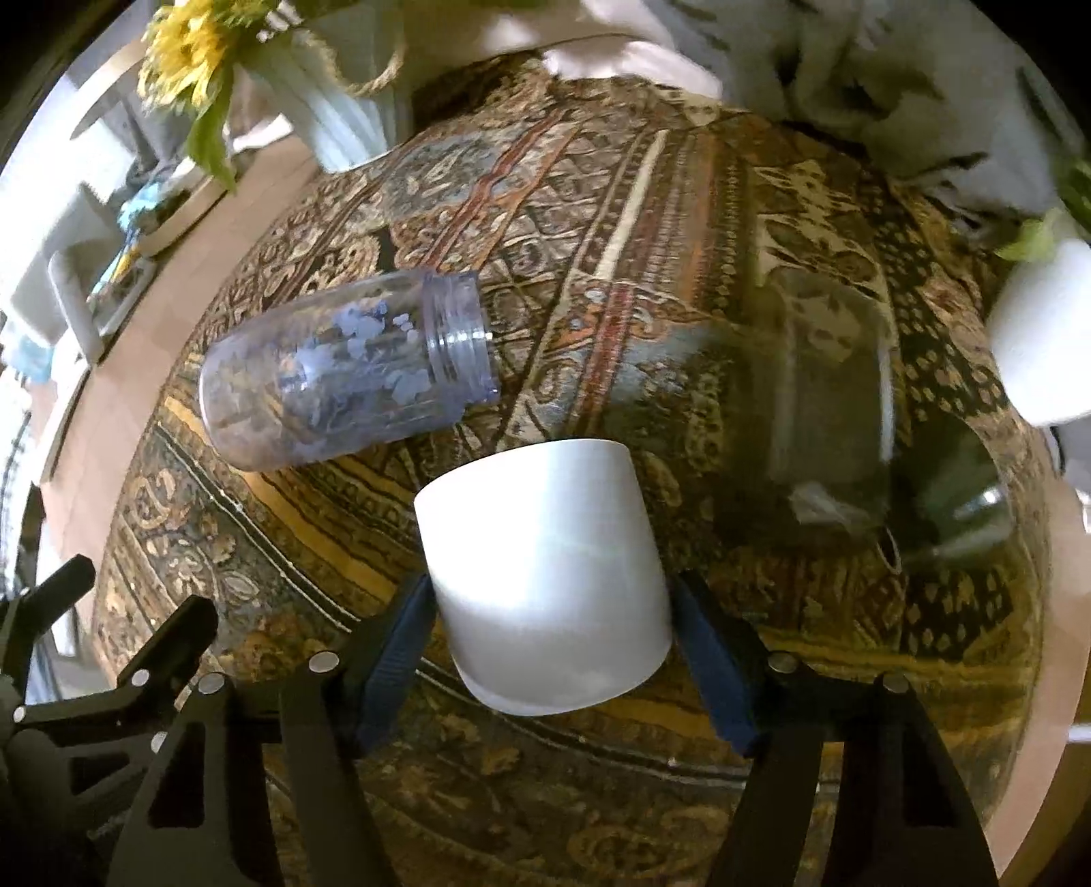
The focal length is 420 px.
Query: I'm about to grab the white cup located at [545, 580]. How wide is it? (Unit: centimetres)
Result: 6 cm wide.
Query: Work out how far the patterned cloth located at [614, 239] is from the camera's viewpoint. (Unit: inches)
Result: 8 in.
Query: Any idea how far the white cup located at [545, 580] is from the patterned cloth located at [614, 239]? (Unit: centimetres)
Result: Best guess: 20 cm.
